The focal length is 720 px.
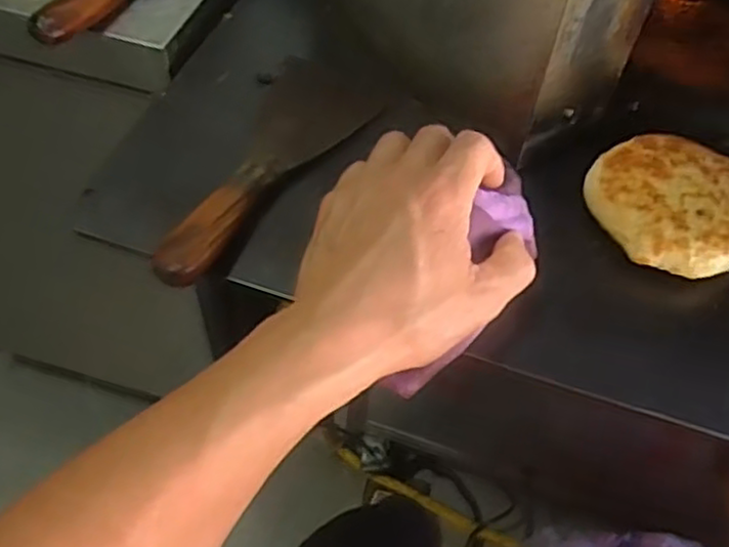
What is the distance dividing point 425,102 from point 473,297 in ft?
0.592

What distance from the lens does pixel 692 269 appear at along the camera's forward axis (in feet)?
1.266

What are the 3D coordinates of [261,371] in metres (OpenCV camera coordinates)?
(-0.045, 0.043, 0.318)

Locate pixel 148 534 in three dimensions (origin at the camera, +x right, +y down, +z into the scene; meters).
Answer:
(-0.085, 0.103, 0.290)

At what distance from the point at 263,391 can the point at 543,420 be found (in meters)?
0.738

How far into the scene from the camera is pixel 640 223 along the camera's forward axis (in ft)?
1.289

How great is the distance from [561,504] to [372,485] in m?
0.272

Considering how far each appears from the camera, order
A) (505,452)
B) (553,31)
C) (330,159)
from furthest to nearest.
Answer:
(505,452)
(330,159)
(553,31)

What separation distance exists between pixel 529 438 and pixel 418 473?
0.595 feet

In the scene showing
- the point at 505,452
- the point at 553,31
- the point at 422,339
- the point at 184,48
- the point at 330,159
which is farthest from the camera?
the point at 505,452

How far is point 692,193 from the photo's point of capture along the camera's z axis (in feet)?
1.320

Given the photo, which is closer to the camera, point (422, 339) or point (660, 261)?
point (422, 339)

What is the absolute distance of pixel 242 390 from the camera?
312 mm

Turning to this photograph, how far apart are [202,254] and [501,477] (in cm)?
76.7

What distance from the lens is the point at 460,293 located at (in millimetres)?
343

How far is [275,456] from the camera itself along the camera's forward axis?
322 mm

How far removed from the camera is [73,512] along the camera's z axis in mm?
296

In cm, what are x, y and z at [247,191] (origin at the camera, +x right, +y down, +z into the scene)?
(-6.6, -4.6, 40.8)

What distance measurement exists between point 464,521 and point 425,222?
76.2 centimetres

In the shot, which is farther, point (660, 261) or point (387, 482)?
point (387, 482)

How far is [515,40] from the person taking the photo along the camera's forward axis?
0.386m

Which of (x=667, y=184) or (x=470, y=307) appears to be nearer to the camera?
(x=470, y=307)

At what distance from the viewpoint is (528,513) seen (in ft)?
3.217
